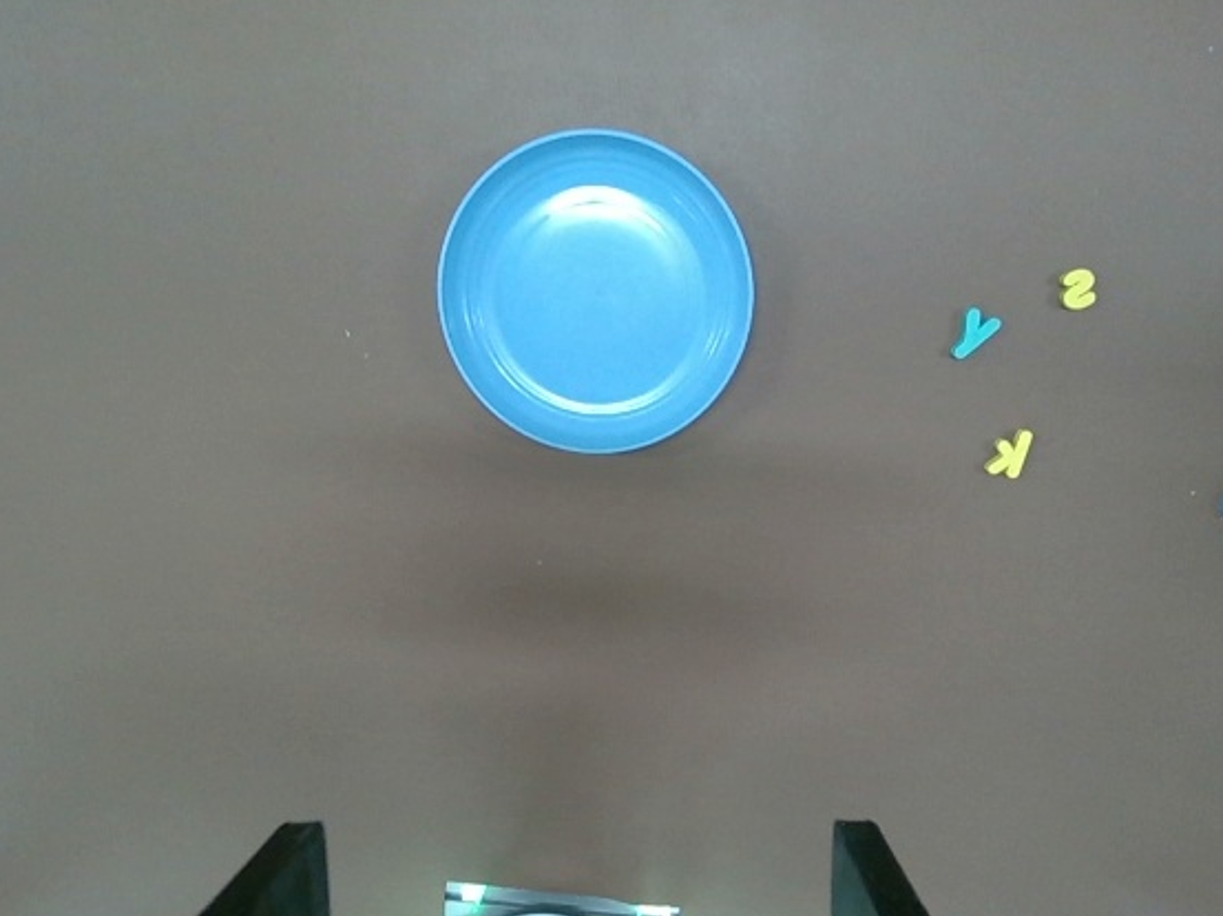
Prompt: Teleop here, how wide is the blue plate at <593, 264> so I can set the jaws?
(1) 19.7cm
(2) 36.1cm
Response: 1

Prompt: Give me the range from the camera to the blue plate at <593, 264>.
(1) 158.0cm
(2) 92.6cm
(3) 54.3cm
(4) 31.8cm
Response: 3

